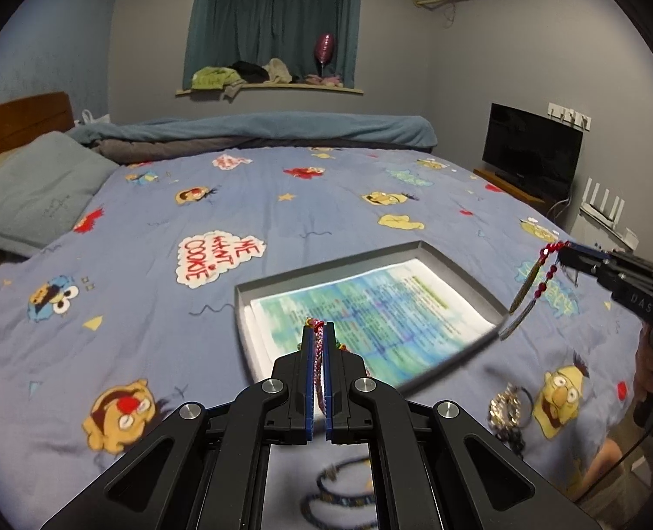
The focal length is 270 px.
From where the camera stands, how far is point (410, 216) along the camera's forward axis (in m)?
0.566

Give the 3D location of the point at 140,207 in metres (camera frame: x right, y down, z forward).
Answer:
(-0.457, -0.144, 0.533)

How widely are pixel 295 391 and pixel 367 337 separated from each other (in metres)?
0.229

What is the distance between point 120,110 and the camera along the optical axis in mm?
1440

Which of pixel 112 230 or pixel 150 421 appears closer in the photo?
pixel 150 421

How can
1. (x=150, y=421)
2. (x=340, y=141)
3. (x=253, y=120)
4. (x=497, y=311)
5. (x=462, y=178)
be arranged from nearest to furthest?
(x=150, y=421) < (x=497, y=311) < (x=462, y=178) < (x=253, y=120) < (x=340, y=141)

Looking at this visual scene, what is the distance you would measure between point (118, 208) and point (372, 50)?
2395 mm

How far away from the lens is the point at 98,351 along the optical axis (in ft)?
0.732

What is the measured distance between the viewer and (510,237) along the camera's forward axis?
0.524 m

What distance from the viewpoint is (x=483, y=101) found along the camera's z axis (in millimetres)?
1490

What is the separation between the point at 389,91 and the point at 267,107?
3.737 ft

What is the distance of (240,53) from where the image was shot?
1923 millimetres

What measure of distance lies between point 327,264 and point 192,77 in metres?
2.221

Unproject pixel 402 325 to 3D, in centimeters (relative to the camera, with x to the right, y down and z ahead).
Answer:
(9.2, 7.3, 30.9)

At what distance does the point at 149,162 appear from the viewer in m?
0.861

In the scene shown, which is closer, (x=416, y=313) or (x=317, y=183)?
(x=416, y=313)

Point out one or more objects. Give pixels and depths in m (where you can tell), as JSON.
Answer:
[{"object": "grey tray", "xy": [455, 280], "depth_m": 0.358}, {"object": "thin pink-red string bracelet", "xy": [317, 366]}, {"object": "TV", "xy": [531, 151], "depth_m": 1.142}, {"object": "earring", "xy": [540, 288]}, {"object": "rolled blanket", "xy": [255, 131], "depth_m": 1.023}]

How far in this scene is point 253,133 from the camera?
1.022m
